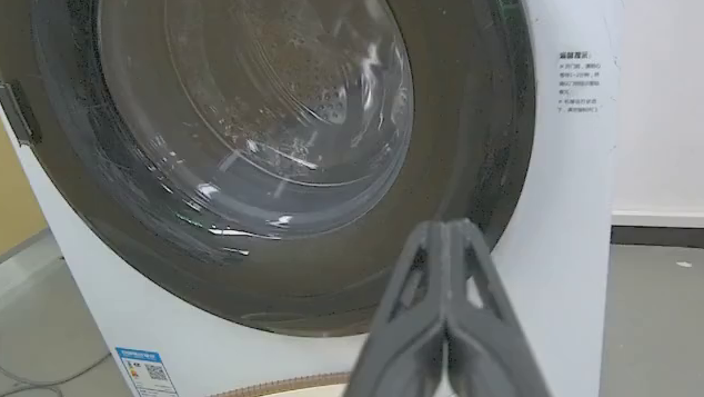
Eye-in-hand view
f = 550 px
**Give me the depth of the surface at (159, 118).**
59.9cm

**Give me the depth of the surface at (355, 305).**
53.8cm

**Give me the depth of the surface at (423, 21).**
38.8cm

**Give me the depth of the surface at (291, 337).**
63.4cm

**Give me the depth of the surface at (644, 379).**
70.9cm

